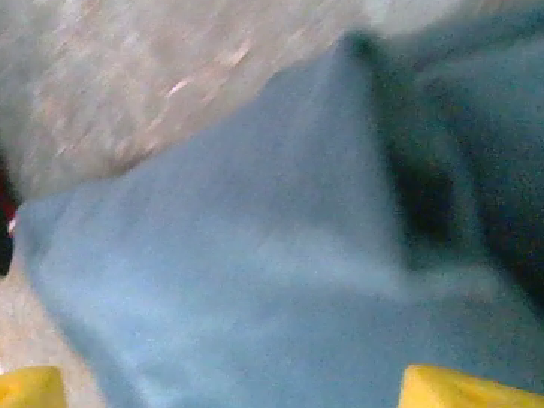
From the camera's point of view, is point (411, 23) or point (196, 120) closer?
point (411, 23)

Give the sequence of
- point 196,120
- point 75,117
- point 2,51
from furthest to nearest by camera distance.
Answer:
point 2,51 > point 75,117 > point 196,120

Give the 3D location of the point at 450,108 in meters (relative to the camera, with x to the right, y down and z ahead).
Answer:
(0.032, -0.017, 0.106)

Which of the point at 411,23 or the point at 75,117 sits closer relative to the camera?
the point at 411,23

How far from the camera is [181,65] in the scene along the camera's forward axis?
171 mm

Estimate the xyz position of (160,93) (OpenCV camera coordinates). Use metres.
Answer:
(-0.036, -0.036, 0.185)

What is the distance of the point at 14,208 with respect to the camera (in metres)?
0.33

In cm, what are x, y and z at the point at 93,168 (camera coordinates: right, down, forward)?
(-7.6, -1.5, 24.5)

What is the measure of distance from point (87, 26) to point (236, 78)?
0.08 m

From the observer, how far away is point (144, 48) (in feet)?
0.59

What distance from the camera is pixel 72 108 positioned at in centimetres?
23.5

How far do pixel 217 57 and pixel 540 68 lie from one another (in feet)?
0.29

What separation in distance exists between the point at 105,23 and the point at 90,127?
5.4 centimetres

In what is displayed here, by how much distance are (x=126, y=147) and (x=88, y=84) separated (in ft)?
0.09

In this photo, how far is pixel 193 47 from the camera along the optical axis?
0.16 metres

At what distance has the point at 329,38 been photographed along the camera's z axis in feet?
0.42

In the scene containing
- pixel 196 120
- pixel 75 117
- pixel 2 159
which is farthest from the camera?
pixel 2 159

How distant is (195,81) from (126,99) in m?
0.04

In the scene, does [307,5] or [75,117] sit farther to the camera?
[75,117]

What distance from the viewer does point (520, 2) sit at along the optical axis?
0.325 feet

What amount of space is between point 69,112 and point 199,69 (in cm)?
9.8

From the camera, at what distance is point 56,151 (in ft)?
0.87

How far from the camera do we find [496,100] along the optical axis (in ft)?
0.33
